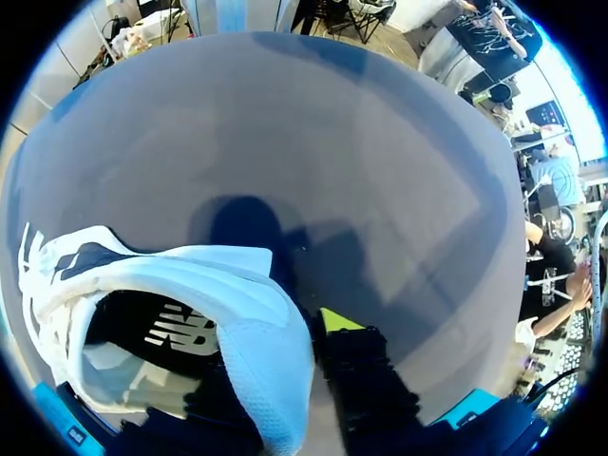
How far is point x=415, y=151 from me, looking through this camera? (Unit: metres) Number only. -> 0.188
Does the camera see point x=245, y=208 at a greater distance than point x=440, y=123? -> No.
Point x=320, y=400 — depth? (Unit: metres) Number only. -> 0.149
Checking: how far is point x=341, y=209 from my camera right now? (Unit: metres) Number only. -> 0.164
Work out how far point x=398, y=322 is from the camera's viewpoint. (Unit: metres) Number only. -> 0.171
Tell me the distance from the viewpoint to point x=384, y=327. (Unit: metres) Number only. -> 0.167
